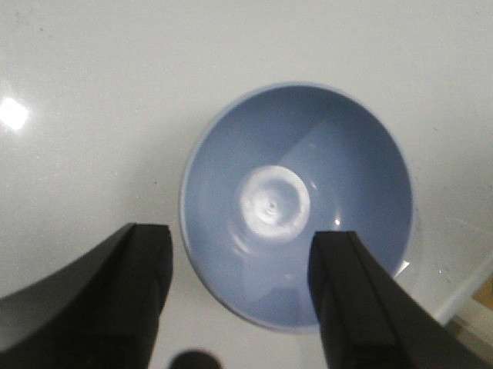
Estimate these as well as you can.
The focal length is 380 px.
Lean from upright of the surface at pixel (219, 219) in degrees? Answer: 42
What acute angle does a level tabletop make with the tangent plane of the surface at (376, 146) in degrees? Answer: 61
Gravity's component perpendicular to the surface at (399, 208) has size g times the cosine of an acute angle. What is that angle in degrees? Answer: 59
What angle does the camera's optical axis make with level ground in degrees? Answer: 82
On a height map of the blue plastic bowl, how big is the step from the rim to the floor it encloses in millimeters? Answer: 70
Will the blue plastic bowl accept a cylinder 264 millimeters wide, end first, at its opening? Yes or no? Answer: No
